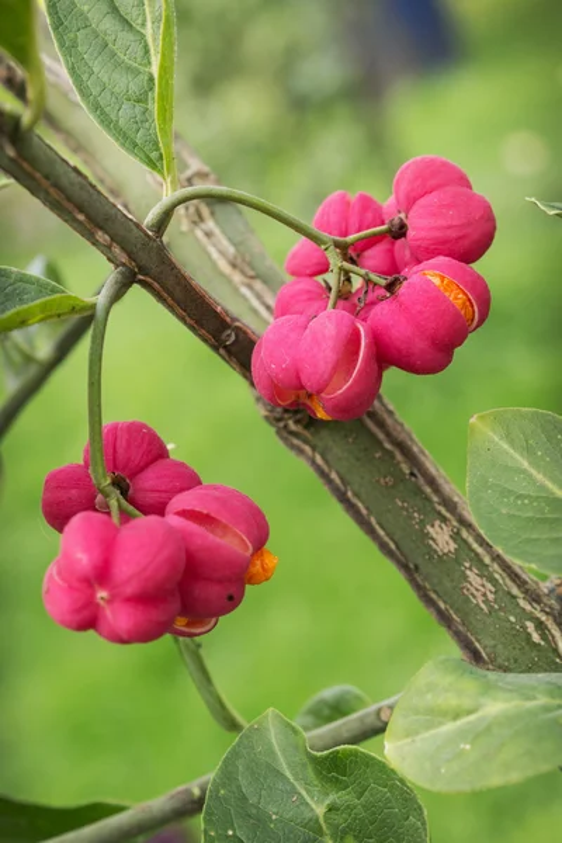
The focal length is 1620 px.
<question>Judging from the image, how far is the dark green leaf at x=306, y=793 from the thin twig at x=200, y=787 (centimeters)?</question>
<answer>The Euclidean distance from the dark green leaf at x=306, y=793 to the thin twig at x=200, y=787 measures 2.5 cm.</answer>
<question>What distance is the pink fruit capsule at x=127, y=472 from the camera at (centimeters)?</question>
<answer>The camera sees the pink fruit capsule at x=127, y=472 at a depth of 15.2 cm.</answer>
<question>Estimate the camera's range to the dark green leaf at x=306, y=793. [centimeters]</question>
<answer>The dark green leaf at x=306, y=793 sits 15.3 cm from the camera.</answer>
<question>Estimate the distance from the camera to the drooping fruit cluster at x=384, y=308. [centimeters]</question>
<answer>The drooping fruit cluster at x=384, y=308 appears at a camera distance of 15.4 cm.</answer>
